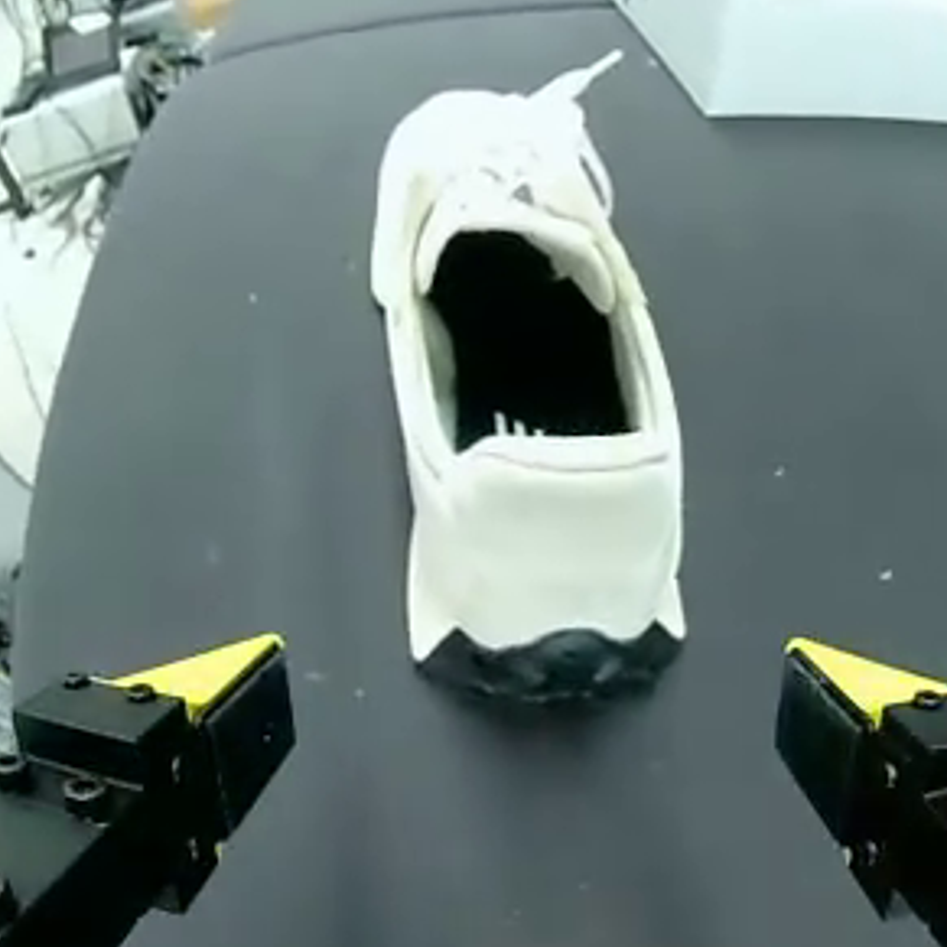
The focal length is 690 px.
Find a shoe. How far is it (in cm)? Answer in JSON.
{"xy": [538, 414], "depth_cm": 23.0}
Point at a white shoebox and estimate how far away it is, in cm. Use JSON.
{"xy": [782, 1], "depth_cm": 34.8}
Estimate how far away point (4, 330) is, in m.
1.326
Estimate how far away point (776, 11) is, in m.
0.354
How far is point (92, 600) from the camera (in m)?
0.227
